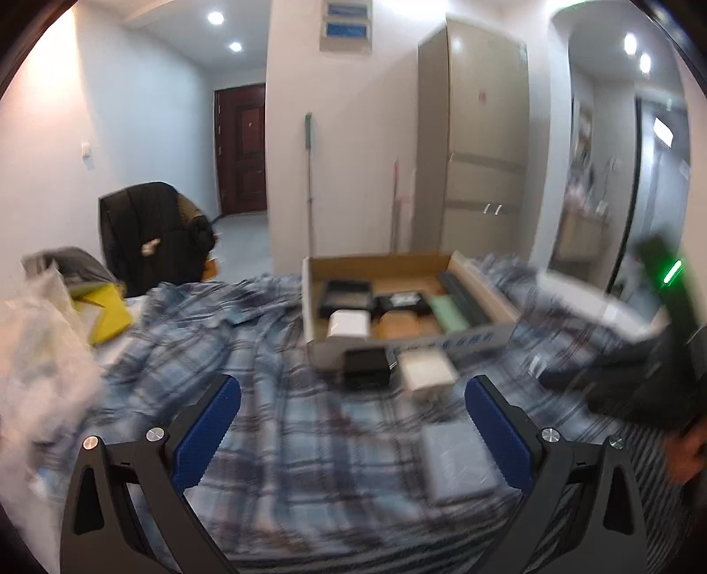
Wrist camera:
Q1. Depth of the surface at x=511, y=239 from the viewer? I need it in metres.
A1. 1.39

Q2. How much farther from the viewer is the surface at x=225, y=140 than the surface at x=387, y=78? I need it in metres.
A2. 2.07

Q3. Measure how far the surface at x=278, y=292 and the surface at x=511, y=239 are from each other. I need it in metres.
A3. 1.50

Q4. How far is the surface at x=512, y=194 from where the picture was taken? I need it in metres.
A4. 1.24

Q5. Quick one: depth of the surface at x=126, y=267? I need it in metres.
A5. 1.00

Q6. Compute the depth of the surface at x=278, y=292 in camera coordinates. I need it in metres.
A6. 0.37

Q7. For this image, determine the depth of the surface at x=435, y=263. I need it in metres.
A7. 0.42

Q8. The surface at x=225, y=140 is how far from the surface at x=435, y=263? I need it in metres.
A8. 4.30

